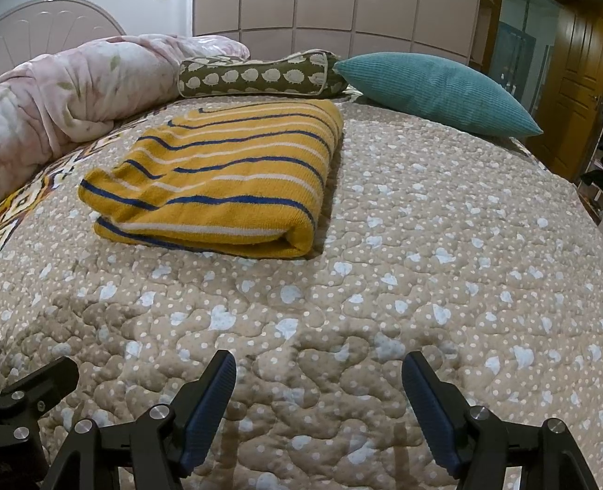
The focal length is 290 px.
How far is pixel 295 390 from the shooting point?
12.6 cm

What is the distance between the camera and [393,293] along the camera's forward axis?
173mm

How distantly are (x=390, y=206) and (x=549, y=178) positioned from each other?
1.174ft

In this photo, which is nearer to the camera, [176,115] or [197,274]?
[197,274]

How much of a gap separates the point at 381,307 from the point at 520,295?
4.80 inches

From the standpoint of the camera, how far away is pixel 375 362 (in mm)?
137

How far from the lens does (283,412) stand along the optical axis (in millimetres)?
117

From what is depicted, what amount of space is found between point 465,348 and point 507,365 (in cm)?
3.3

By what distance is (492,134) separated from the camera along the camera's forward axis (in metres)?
0.455

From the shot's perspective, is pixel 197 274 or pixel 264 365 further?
pixel 197 274

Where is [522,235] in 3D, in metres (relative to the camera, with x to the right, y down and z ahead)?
(0.224, -0.017, 0.228)

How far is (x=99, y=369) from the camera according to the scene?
0.125 metres

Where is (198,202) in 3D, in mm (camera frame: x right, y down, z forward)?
(-69, -30, 182)

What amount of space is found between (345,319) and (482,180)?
1.006 feet

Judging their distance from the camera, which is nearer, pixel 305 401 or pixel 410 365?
pixel 410 365

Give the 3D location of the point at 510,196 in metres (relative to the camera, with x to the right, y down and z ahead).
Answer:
(0.267, -0.071, 0.296)

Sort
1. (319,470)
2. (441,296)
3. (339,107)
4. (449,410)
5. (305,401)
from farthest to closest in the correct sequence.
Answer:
(339,107), (441,296), (305,401), (319,470), (449,410)

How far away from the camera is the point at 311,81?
0.533 meters

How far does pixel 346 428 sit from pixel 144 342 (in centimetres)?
12.0

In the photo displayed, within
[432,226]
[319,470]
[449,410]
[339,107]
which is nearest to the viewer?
[449,410]

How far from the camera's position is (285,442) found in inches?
4.21

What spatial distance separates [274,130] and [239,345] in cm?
17.7

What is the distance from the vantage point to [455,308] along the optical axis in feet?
0.536
